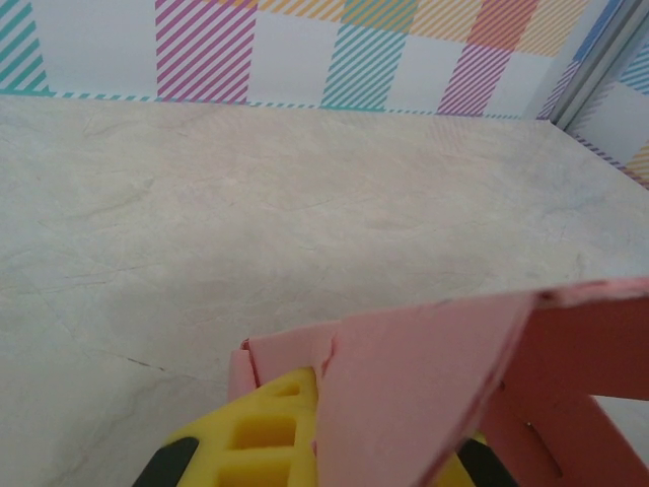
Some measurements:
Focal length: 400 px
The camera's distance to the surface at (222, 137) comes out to thirty-four centimetres.
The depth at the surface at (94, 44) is thirty-two centimetres.
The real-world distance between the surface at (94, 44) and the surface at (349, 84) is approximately twenty-five centimetres.
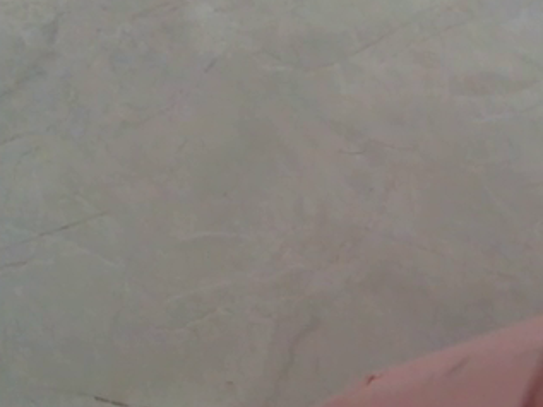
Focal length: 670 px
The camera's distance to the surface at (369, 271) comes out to twenty-three centimetres.
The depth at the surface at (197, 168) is twenty-four centimetres.
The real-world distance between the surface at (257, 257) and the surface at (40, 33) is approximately eleven centimetres.
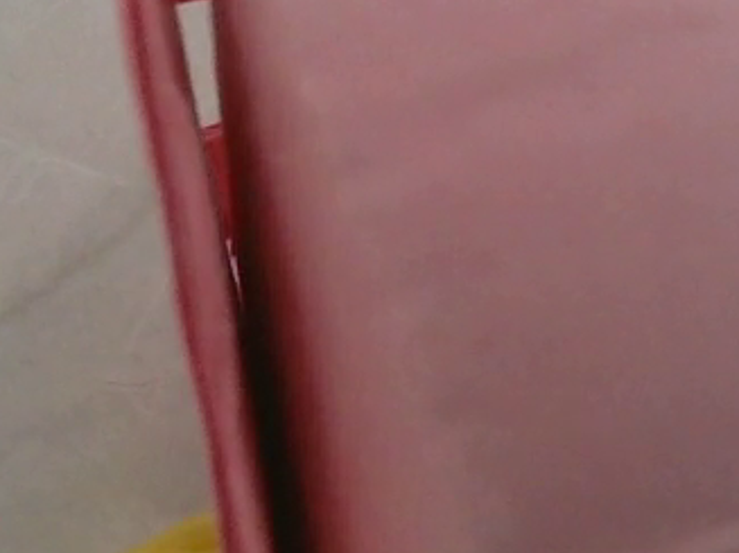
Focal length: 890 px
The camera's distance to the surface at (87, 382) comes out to twelve centimetres.
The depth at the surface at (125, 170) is thirteen centimetres.
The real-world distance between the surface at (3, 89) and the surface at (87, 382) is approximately five centimetres.
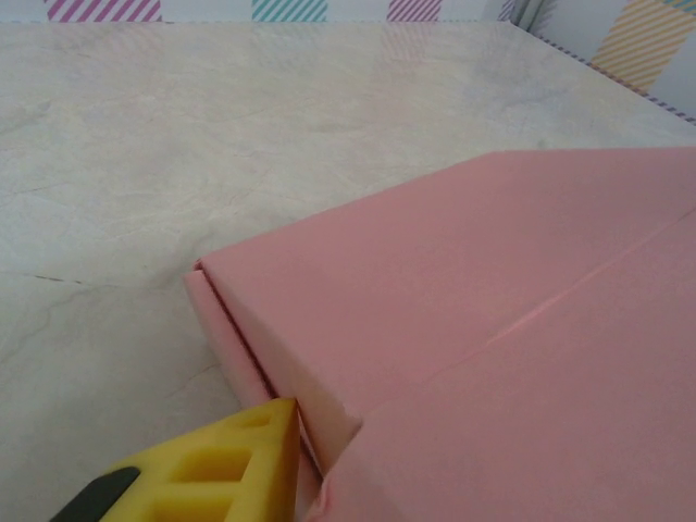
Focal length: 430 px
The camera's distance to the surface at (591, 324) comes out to nine centimetres.
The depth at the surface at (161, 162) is twenty-three centimetres.
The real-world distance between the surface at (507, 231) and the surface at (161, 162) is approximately eighteen centimetres.
